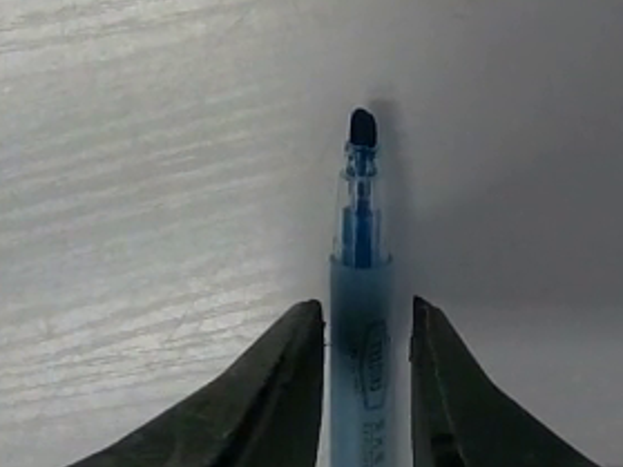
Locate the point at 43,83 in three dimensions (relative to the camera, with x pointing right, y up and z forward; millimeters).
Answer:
(-44, 25, 150)

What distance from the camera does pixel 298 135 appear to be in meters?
0.147

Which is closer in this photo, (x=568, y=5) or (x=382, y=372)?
(x=568, y=5)

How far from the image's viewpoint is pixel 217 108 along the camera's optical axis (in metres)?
0.147

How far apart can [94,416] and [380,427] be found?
5.6 cm

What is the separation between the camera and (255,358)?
0.387 ft

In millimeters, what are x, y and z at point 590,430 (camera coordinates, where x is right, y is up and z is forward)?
(52, -36, 159)

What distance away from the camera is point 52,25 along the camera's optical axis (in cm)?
14.6

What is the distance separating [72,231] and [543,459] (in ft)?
0.335

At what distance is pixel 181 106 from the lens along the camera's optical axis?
14.8 cm

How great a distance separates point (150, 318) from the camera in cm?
16.3

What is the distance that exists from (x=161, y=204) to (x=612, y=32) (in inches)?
3.17

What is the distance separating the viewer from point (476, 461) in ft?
0.268

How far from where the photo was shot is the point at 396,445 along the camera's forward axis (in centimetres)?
16.1

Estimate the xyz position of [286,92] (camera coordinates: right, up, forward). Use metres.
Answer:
(-0.004, 0.023, 0.145)

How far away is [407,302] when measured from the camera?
155mm

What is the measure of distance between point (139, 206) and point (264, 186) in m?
0.022

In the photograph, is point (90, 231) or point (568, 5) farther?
point (90, 231)

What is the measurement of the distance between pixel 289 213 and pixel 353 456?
45mm

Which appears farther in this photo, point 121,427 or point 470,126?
point 121,427

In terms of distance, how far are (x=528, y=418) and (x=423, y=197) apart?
0.060 m
